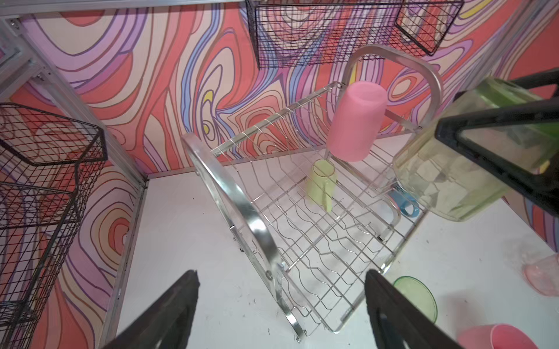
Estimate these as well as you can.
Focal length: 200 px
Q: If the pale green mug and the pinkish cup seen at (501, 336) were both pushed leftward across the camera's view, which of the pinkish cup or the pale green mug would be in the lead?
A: the pale green mug
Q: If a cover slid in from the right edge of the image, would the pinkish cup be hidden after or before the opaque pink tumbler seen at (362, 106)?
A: before
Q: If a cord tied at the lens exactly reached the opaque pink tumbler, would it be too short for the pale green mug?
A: yes
